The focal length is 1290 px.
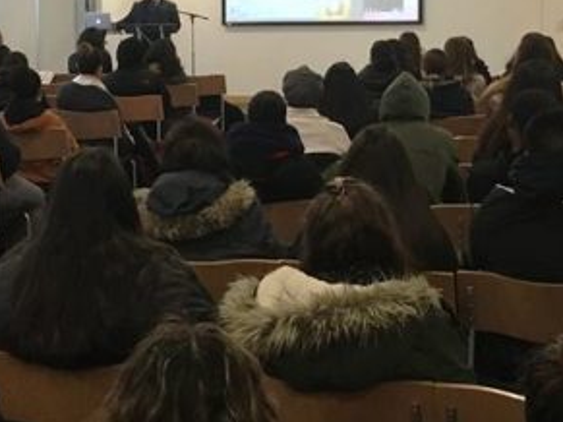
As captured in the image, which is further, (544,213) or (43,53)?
(43,53)

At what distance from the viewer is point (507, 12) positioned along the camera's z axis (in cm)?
1699

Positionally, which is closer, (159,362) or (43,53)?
(159,362)

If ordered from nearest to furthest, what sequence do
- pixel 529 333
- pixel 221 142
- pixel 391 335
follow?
pixel 391 335 → pixel 529 333 → pixel 221 142

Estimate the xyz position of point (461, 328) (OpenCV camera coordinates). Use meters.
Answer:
(0.51, 0.33, 3.67)

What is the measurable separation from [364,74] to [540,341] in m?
5.49

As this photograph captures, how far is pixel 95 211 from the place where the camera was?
2.96 metres

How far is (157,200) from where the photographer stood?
4231mm

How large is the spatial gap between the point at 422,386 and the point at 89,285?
811 mm

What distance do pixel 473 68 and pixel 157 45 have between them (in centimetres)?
242

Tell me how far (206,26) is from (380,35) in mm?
2446

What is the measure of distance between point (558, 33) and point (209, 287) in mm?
13822

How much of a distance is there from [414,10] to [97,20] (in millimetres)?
4469

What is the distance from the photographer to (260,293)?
2736 millimetres

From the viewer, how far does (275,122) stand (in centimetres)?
536

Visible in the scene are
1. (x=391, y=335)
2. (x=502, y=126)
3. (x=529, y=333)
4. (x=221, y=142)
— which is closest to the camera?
(x=391, y=335)

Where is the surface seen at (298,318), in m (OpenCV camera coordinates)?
(0.03, 0.21, 2.55)

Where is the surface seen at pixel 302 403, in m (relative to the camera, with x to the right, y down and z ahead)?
(0.04, 0.38, 2.58)

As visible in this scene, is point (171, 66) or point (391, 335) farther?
point (171, 66)

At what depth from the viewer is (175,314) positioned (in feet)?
9.61

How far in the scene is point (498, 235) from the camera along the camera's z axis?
3834 mm

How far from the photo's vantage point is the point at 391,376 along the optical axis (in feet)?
8.42

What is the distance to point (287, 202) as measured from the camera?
5.18m
